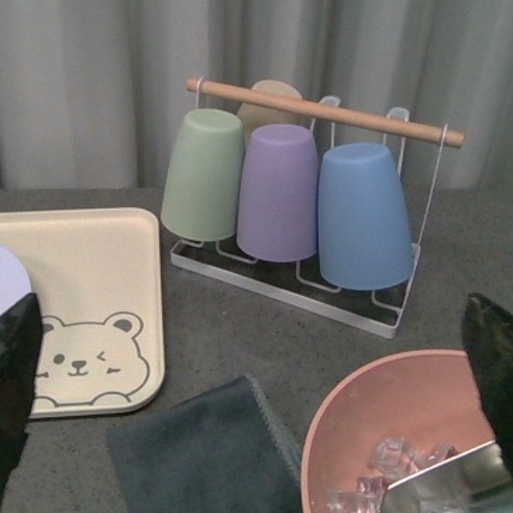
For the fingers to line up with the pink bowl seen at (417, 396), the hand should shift 13.7 centimeters to the right.
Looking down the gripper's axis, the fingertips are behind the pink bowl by 17.0 centimeters.
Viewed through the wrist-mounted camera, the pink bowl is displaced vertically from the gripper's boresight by 23.5 centimeters down.
